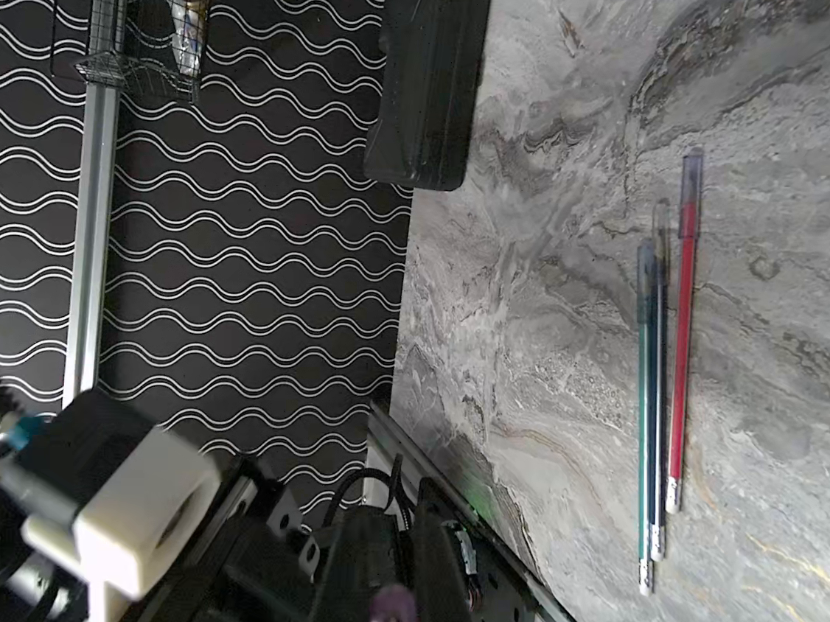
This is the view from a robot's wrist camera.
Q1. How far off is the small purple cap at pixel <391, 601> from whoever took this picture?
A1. 76 millimeters

